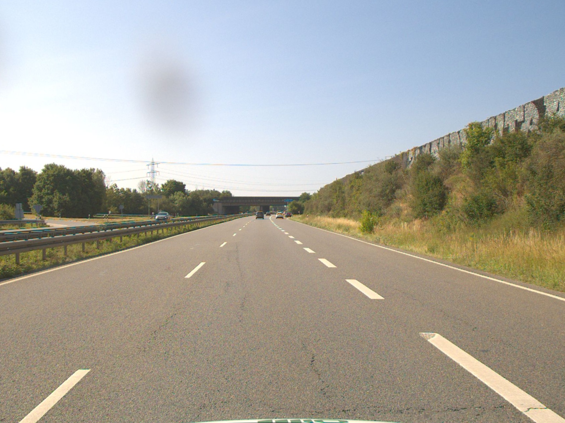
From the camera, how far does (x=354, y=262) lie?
59.2 feet

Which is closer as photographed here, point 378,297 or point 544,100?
point 378,297

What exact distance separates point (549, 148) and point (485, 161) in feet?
32.3

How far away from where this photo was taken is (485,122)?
112 ft

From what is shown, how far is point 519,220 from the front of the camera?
2256cm

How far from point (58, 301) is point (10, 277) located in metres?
4.06

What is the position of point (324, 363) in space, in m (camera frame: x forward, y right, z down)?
(5.86, 0.43, 1.49)

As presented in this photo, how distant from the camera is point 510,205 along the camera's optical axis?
80.8ft

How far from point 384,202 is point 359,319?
138ft

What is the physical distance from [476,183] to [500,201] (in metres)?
2.86

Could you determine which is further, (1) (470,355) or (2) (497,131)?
(2) (497,131)

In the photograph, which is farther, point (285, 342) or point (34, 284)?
point (34, 284)

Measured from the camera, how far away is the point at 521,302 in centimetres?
1024

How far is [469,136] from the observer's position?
34959 millimetres

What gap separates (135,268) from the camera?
51.7ft

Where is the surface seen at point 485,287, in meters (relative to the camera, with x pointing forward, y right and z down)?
(12.06, 4.26, 1.53)

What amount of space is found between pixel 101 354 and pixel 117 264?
11.2 meters

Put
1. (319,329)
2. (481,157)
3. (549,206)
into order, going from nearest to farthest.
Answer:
(319,329) < (549,206) < (481,157)

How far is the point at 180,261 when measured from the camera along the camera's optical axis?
17988mm

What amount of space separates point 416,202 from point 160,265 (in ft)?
77.9

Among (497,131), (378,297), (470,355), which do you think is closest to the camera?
(470,355)

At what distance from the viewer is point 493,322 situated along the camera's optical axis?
26.5ft

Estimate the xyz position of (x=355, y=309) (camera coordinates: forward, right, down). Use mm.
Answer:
(9154, 1163, 1496)
